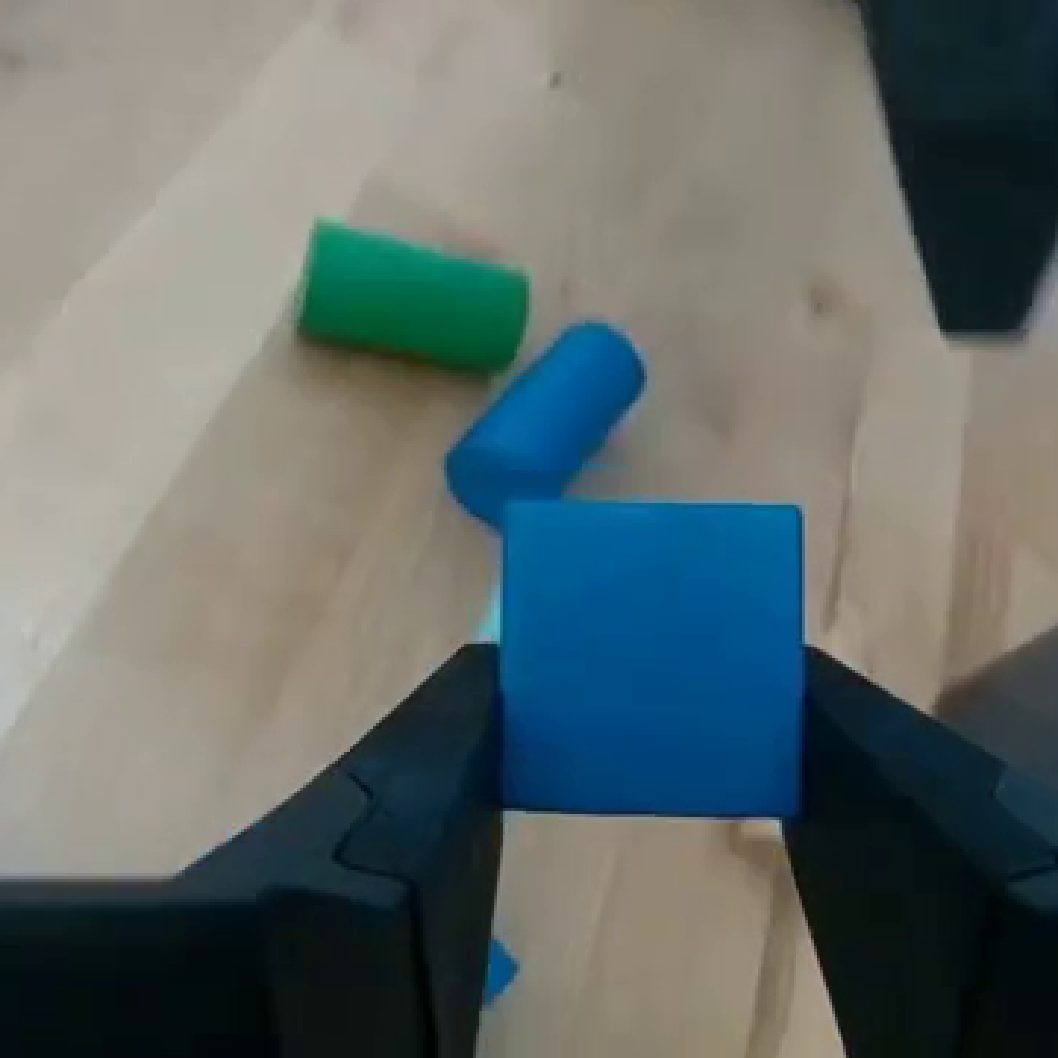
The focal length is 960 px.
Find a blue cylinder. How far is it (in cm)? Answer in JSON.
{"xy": [527, 445], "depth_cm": 24.8}
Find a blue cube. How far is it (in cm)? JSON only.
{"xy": [650, 636], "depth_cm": 9.1}
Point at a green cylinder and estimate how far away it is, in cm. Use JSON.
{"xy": [404, 298], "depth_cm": 25.6}
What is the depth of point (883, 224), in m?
0.407
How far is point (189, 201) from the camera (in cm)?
27.1
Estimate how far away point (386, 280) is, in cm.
25.4
